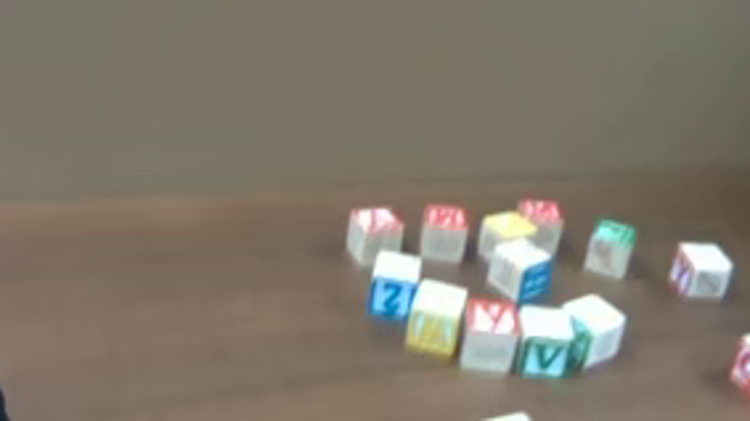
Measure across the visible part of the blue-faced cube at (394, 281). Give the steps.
Real size ≈ 4.1 cm
Endpoints: (387, 319), (400, 255)
Size in pixels = √((400 − 387)² + (319 − 255)²) = 65 px
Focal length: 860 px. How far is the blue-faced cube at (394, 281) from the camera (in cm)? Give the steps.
Depth = focal length × real size ÷ size in pixels = 860 × 4.1 ÷ 65 = 54.2 cm
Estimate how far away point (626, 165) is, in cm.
81.9
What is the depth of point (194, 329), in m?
0.511
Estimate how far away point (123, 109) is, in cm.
62.3
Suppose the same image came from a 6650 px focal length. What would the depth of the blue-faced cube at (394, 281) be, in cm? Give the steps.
Depth = focal length × real size ÷ size in pixels = 6650 × 4.1 ÷ 65 = 419.5 cm
